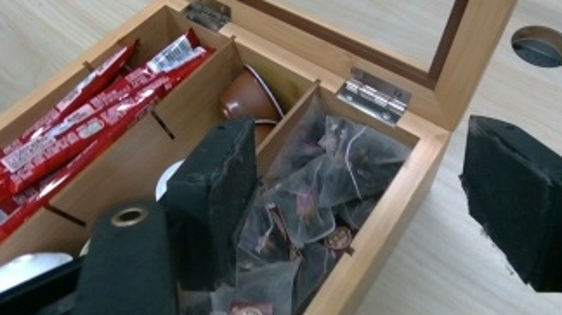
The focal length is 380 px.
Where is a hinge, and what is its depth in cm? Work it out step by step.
Position in the image: (375, 96)
Edges: (345, 81), (402, 110)
Apparent span = √((402 − 345)² + (110 − 81)²) = 64 px
Real span ≈ 3.7 cm
Distance from the camera = focal length × real span ÷ apparent span = 380 × 3.7 ÷ 64 = 22.0 cm
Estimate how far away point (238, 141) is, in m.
0.072
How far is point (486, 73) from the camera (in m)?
0.310
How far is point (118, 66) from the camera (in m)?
0.241
